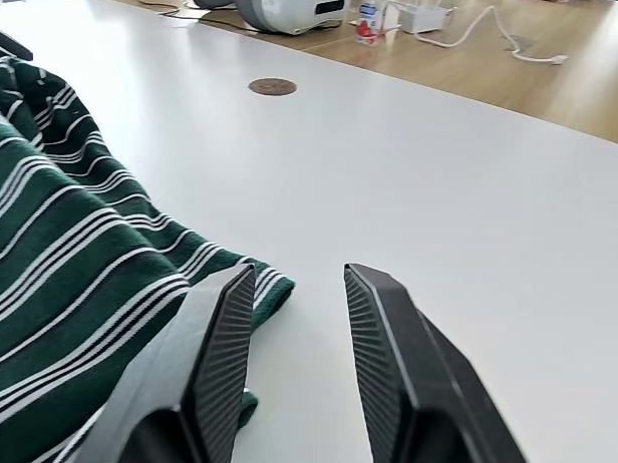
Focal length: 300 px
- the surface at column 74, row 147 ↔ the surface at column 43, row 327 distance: 0.134 m
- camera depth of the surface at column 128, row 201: 0.167 m
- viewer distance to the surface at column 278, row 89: 0.321 m
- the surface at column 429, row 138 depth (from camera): 0.259 m
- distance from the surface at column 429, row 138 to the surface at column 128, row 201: 0.226 m
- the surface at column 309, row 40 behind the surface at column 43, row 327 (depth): 0.357 m
